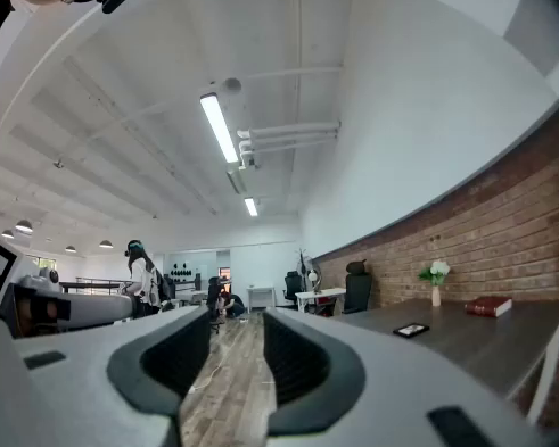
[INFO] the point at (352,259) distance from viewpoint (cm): 269
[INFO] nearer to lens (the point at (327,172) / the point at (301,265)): point at (327,172)
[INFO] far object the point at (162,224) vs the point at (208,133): point at (162,224)
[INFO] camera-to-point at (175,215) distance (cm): 494
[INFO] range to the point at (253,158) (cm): 274
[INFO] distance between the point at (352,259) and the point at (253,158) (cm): 226
